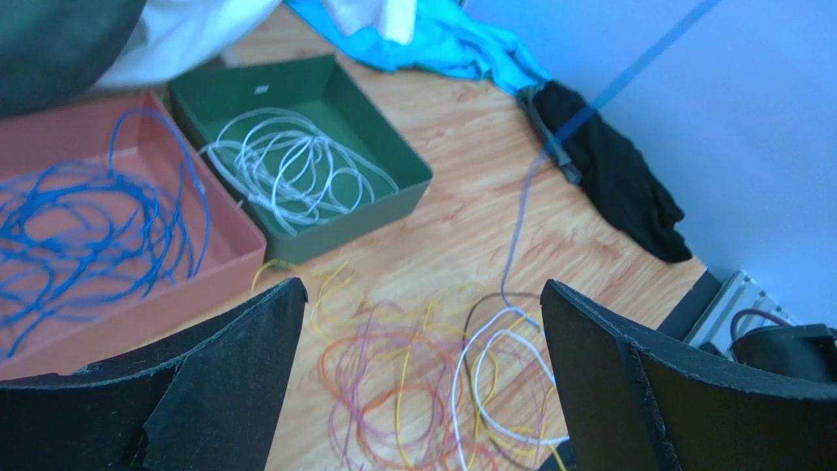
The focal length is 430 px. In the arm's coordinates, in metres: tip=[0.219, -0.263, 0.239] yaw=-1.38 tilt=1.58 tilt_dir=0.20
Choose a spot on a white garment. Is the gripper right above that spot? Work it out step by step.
White garment: pixel (187, 30)
Going straight down, the gripper lands at: (318, 450)
Error right in the image ≈ -0.167 m
Error up in the image ≈ 0.243 m
Image right, in the arm's axes = (cos(yaw), sin(yaw)) = (cos(-1.38), sin(-1.38)) = (0.190, -0.982)
Image up, in the arm's axes = (-sin(yaw), cos(yaw)) = (0.982, 0.190)
Move = error right × image right + error up × image up = -0.167 × (0.190, -0.982) + 0.243 × (0.982, 0.190) = (0.207, 0.210) m
Target = tip + move = (0.219, -0.263) + (0.207, 0.210) = (0.426, -0.053) m
Length of the move = √(0.207² + 0.210²) = 0.295 m
Lined up (within 0.02 m)? 0.295 ≥ 0.02, so no
